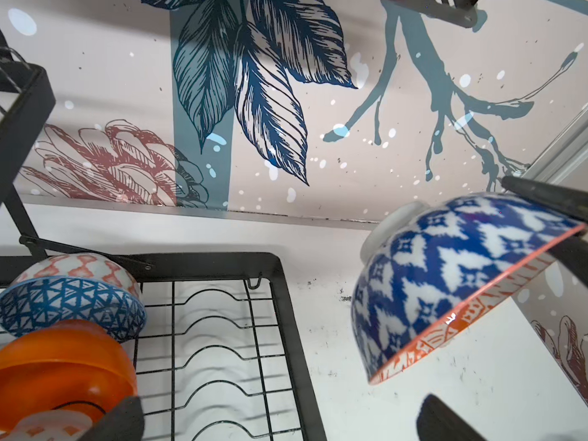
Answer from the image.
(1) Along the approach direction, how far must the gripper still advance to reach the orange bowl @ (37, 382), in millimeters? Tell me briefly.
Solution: Estimated 105 millimeters.
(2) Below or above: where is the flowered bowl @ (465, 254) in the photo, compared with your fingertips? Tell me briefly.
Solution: The flowered bowl @ (465, 254) appears above the fingertips in the photo.
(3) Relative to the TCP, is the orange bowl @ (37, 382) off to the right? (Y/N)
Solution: N.
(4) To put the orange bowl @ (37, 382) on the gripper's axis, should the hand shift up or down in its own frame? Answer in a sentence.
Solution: It's down.
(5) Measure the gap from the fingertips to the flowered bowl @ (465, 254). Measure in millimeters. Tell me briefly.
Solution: roughly 83 millimeters
